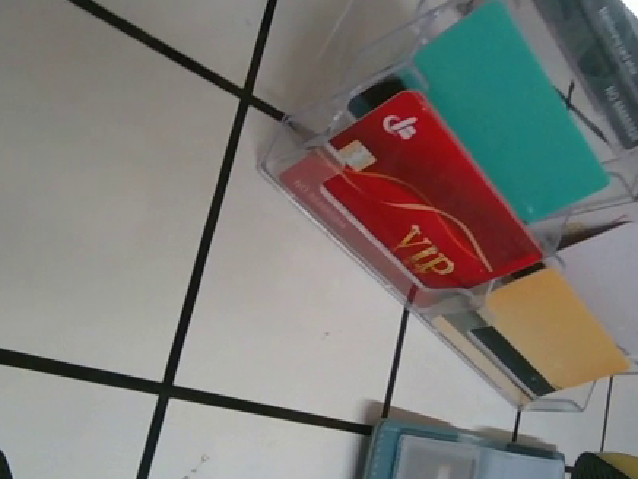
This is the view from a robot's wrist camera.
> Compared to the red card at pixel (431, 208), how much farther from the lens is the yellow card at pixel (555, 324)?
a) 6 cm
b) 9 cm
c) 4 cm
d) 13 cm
c
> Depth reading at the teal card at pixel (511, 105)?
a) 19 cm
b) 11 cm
a
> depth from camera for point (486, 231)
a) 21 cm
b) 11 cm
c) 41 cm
a
